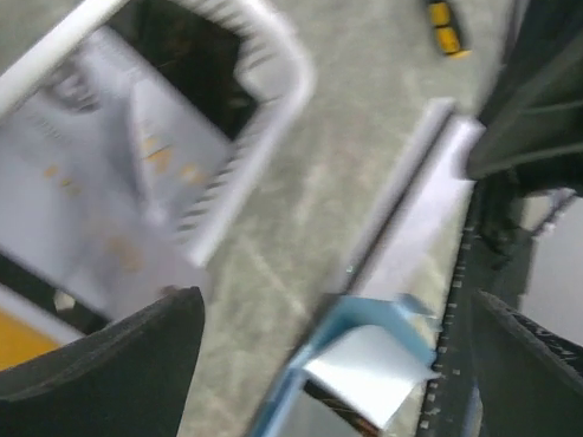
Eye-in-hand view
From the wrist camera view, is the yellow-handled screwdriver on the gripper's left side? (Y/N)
N
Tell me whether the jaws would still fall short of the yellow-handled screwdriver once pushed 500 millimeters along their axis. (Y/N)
N
